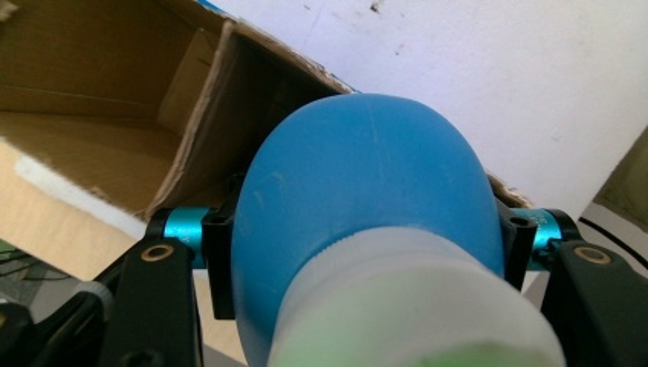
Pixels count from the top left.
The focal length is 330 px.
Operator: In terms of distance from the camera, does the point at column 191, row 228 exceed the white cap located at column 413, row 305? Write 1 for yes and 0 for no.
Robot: 1
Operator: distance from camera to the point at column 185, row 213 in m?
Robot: 0.10 m.
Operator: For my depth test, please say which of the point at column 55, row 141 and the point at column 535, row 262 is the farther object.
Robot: The point at column 55, row 141.
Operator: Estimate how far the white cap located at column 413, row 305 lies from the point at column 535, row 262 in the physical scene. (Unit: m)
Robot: 0.07 m.
